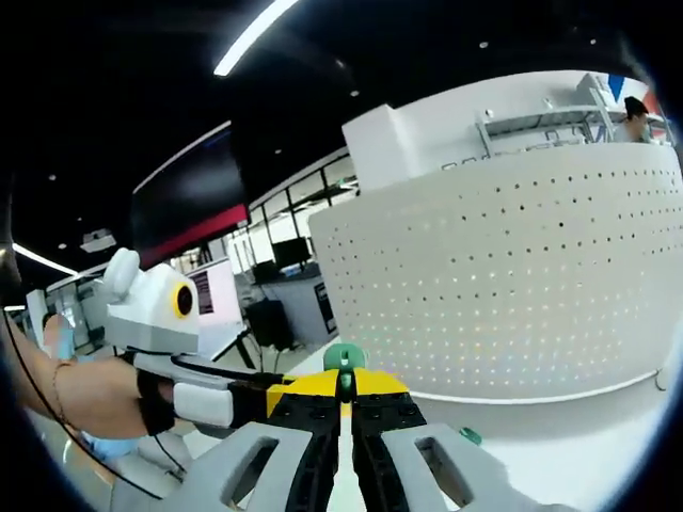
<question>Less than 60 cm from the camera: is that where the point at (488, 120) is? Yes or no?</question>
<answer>no</answer>
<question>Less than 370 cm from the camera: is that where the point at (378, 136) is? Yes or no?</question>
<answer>yes</answer>
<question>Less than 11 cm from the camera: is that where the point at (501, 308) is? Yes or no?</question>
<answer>no</answer>
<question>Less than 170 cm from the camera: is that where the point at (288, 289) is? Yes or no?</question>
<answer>no</answer>
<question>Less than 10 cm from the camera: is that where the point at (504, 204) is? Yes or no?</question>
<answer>no</answer>
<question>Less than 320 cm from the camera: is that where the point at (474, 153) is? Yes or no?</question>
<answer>yes</answer>
